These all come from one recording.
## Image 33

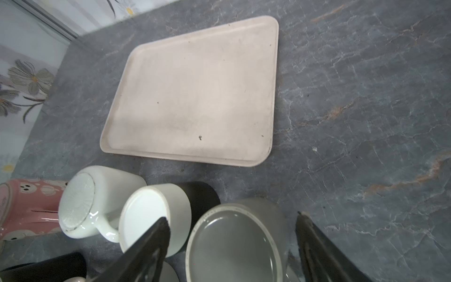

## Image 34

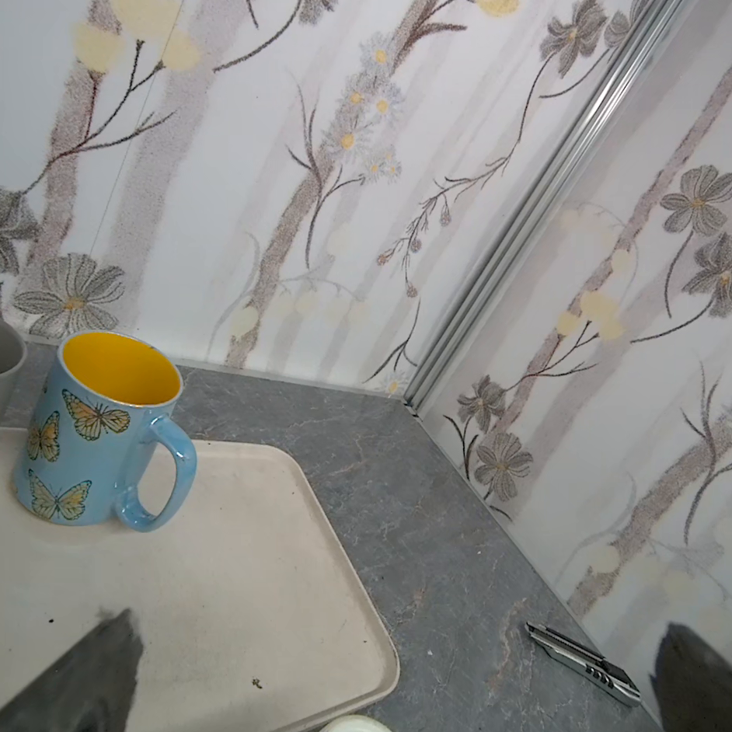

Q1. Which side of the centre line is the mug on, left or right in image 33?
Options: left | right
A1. left

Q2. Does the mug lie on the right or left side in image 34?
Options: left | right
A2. left

